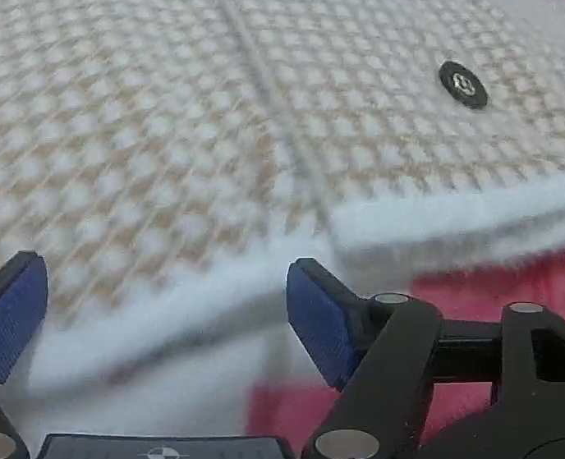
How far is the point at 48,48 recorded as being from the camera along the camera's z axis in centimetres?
22.7

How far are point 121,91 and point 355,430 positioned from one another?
174 mm

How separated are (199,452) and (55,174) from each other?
141 millimetres

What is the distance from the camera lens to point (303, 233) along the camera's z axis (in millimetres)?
197

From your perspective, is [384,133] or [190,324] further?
[384,133]

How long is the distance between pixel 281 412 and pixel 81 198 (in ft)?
0.293

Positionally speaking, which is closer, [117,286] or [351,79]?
[117,286]

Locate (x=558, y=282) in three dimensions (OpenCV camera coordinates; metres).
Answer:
(0.115, 0.026, 0.238)

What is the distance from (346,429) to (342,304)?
0.044 m

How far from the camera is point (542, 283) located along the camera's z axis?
234 millimetres

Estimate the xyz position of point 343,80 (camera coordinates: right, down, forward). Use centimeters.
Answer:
(2.6, -6.0, 24.4)

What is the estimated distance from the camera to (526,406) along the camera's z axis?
0.078m

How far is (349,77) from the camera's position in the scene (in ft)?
0.808

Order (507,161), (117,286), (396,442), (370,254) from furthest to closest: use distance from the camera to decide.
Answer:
1. (507,161)
2. (370,254)
3. (117,286)
4. (396,442)

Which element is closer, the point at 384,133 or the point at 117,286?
the point at 117,286

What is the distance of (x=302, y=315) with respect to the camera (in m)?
0.135

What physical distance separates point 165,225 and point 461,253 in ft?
0.350

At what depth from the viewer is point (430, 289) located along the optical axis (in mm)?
215

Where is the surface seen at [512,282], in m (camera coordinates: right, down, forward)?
(0.091, 0.023, 0.230)

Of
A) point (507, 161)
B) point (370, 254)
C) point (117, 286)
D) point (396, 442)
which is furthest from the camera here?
point (507, 161)

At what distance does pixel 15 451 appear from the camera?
0.213 ft

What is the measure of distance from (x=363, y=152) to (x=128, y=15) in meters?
0.124

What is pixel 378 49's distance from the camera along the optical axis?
277 millimetres
